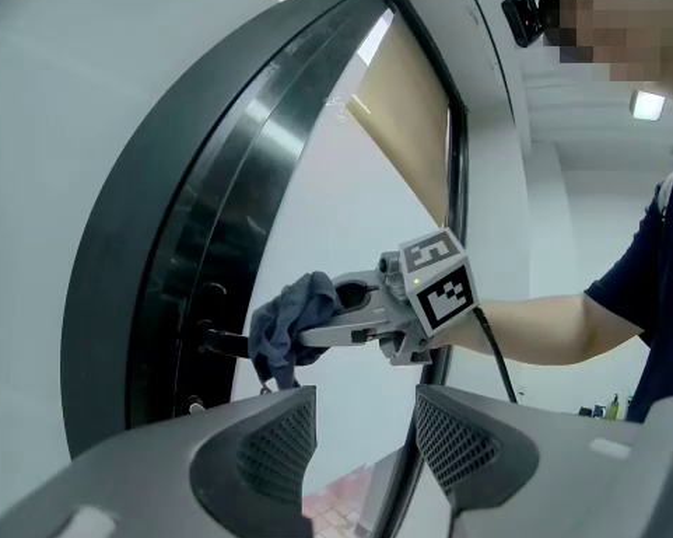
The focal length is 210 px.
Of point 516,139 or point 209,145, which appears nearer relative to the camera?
point 209,145

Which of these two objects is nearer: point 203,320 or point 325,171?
point 203,320

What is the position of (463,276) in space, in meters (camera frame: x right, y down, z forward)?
(0.109, 0.005, 0.163)

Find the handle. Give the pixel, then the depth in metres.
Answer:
(223, 343), 0.194 metres

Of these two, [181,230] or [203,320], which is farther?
[203,320]

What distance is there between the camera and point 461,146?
3.016ft

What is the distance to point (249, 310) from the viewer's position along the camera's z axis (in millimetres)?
270

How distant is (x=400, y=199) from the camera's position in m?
0.540

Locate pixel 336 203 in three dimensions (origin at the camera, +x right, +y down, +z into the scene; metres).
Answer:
(-0.001, -0.120, 0.387)

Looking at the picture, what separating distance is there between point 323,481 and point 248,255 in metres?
0.499

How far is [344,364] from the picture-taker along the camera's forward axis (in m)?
0.399

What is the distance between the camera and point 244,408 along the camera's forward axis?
6.2cm

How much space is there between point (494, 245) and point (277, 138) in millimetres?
879

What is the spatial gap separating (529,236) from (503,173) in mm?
357

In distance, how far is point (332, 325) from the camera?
0.195 meters

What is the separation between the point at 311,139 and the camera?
34.2 cm

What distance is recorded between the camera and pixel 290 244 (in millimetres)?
322

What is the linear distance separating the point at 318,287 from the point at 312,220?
18.1 centimetres
